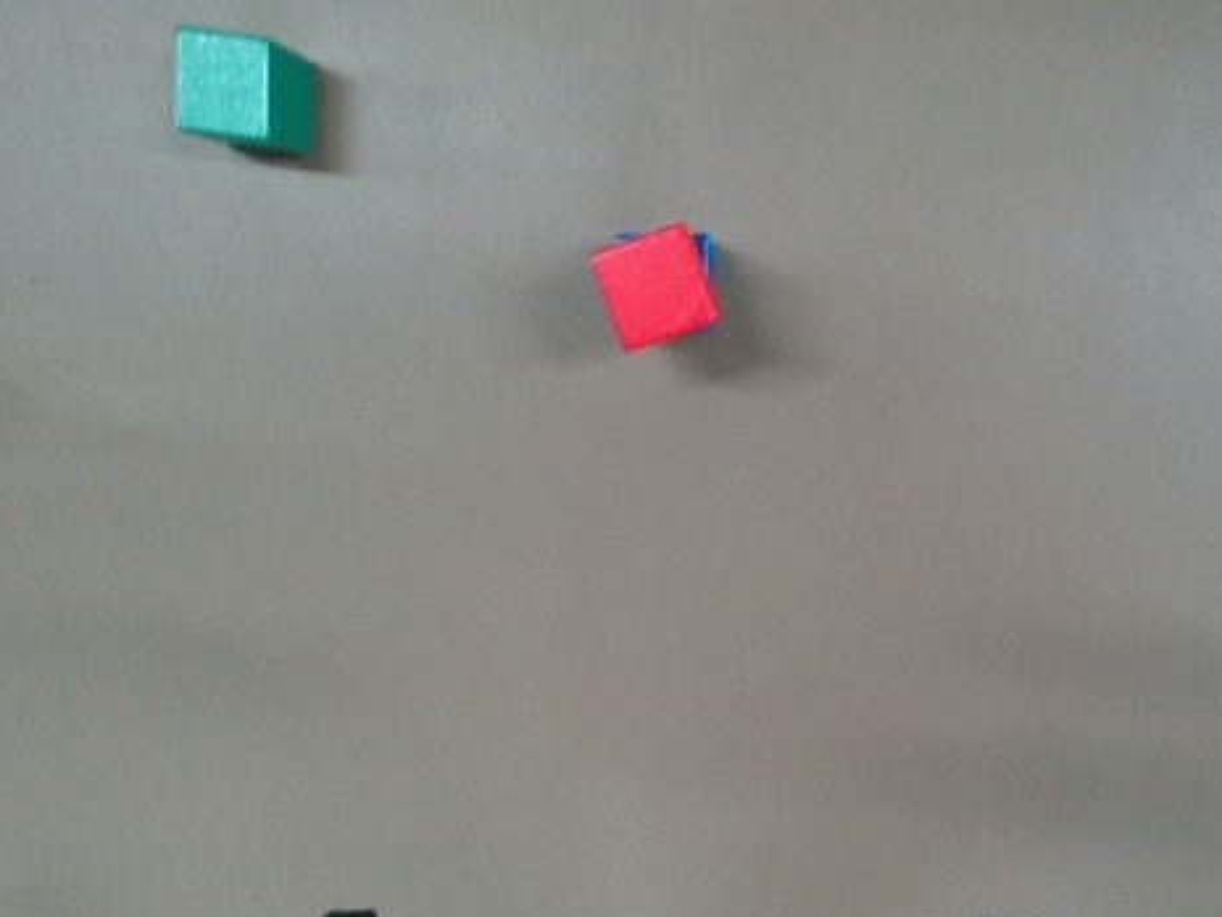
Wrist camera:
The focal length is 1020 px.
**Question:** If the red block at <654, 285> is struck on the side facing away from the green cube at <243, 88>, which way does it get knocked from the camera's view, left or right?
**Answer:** left

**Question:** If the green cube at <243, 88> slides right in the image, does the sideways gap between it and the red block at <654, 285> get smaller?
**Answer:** yes

